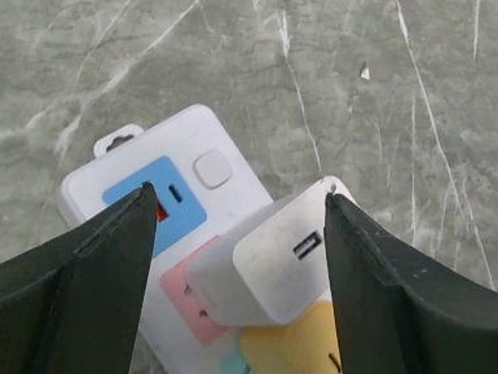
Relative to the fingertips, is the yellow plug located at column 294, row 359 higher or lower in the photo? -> Lower.
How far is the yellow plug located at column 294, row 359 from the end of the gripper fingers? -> Roughly 6.5 cm.
